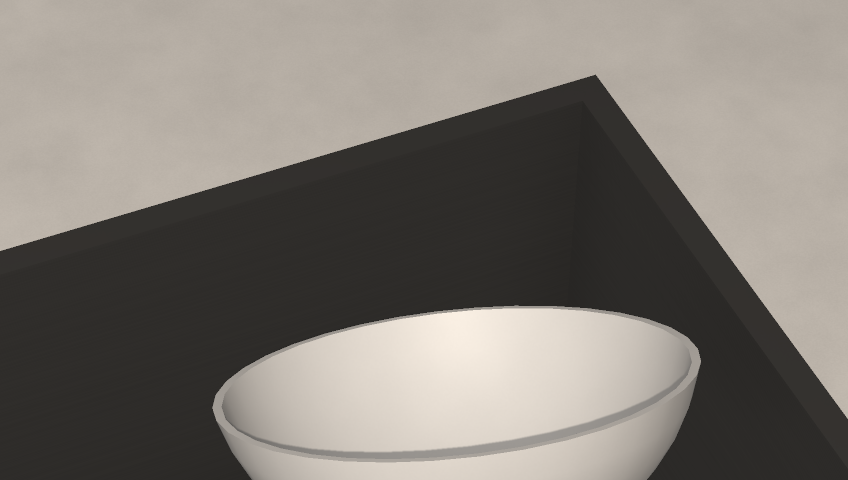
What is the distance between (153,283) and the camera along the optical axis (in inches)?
41.24

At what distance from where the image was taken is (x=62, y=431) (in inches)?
42.49

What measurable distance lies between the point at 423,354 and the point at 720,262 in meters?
0.109

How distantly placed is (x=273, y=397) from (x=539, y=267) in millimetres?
158

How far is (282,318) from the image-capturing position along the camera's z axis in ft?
3.573

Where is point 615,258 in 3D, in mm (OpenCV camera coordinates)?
(70, 7, 1094)

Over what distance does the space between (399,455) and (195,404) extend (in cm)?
10.4

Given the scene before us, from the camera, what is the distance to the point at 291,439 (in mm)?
1011

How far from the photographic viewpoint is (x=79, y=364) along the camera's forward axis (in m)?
1.059

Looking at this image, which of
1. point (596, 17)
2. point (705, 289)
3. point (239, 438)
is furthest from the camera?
point (596, 17)

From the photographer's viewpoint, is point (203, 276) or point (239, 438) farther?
point (203, 276)

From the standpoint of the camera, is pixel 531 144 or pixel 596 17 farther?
pixel 596 17

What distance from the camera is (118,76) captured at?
1.337 m

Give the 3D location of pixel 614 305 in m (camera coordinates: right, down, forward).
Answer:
(0.071, 0.024, 1.108)

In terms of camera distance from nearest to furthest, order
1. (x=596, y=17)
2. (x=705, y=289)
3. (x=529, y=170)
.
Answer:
1. (x=705, y=289)
2. (x=529, y=170)
3. (x=596, y=17)

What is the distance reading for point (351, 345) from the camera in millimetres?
1040

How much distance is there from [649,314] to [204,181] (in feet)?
0.921

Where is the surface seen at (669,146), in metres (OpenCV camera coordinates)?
(0.108, -0.041, 1.311)

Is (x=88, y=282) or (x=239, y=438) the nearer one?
(x=239, y=438)

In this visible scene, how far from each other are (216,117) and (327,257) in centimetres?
25.6

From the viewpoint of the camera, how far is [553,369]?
1.037 metres

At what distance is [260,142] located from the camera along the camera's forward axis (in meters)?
1.308

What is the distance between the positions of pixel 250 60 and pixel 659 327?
1.285 ft
